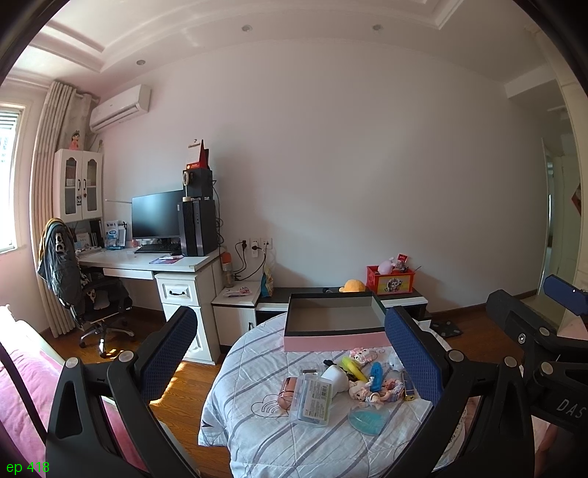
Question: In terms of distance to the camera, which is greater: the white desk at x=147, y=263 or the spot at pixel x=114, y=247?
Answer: The spot at pixel x=114, y=247

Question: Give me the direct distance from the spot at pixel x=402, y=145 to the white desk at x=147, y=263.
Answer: 202 cm

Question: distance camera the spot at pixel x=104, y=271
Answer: 124 cm

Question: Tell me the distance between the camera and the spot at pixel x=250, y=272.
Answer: 170 cm

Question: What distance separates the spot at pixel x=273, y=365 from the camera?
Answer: 45 cm

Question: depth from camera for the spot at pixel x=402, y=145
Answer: 150 cm

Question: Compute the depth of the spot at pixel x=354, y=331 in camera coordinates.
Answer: 48 cm

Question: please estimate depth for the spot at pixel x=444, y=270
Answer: 162 cm

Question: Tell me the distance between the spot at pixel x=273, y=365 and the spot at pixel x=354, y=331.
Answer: 20 cm

